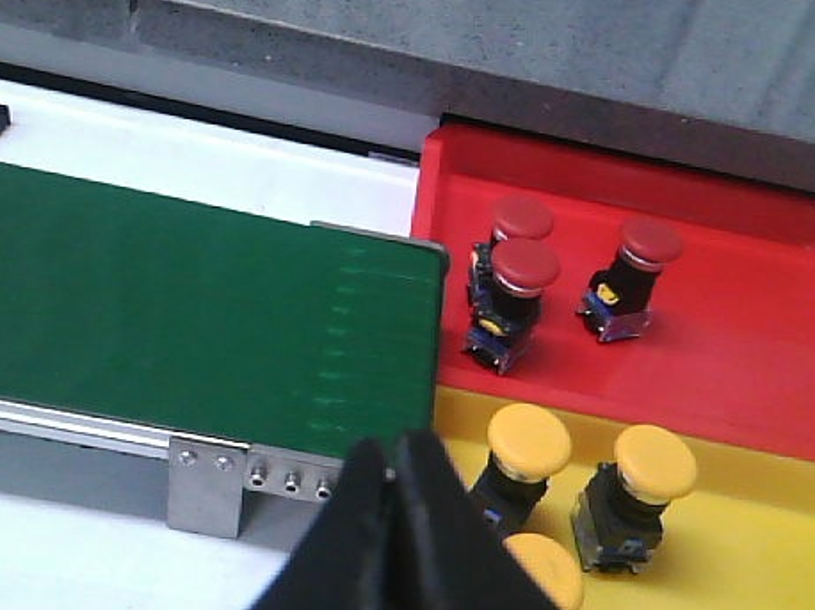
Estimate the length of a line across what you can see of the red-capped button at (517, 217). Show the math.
Actual size ≈ 3.5 cm
Edges: (493, 217), (552, 217)
Apparent size = 552 - 493 = 59 px
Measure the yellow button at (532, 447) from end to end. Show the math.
Actual size ≈ 3.7 cm
Edges: (511, 403), (547, 477)
Apparent size = sqrt((547 - 511)^2 + (477 - 403)^2) = 82 px
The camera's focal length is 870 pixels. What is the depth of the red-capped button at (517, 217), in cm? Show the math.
Depth = focal length * actual size / apparent size = 870 * 3.5 / 59 = 51.6 cm
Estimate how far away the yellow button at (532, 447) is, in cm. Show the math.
Depth = focal length * actual size / apparent size = 870 * 3.7 / 82 = 39.3 cm
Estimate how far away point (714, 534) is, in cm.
45.9
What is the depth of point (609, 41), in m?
0.66
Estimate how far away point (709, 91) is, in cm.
62.8
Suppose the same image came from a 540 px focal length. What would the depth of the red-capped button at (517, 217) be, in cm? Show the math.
Depth = focal length * actual size / apparent size = 540 * 3.5 / 59 = 32.0 cm
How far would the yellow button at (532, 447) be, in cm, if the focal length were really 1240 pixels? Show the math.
Depth = focal length * actual size / apparent size = 1240 * 3.7 / 82 = 56.0 cm
